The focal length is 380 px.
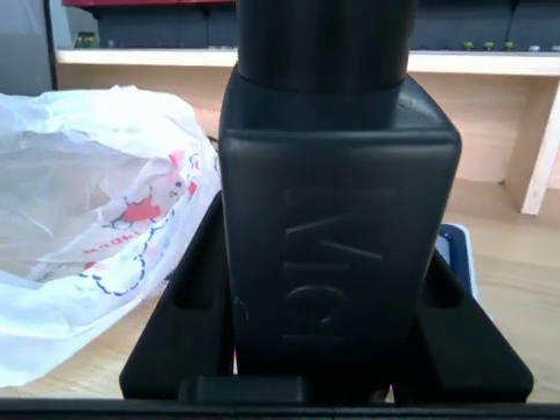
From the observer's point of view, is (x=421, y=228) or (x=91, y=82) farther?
(x=91, y=82)

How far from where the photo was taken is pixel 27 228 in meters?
0.386

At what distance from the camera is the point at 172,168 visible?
441mm

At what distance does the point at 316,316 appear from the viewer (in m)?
0.073

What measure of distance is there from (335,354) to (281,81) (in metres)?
0.055

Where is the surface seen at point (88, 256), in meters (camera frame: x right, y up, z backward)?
(-0.184, -0.044, -0.360)

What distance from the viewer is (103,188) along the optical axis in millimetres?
468

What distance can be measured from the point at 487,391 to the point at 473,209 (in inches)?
17.20

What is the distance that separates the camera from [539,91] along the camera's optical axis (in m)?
0.424

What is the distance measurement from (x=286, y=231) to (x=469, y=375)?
0.133 ft

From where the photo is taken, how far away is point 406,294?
0.230 feet

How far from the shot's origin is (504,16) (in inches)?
62.80

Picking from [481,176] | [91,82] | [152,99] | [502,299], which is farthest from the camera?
[91,82]

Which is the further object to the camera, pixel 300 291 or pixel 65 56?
pixel 65 56

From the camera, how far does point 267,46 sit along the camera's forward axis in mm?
62

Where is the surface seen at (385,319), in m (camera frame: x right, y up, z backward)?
(0.020, -0.021, -0.073)

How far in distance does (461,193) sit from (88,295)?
1.445 feet

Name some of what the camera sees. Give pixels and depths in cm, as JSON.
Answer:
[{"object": "black pump bottle", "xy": [338, 222], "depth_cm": 6.1}, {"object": "bag", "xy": [46, 233], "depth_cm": 38.9}]
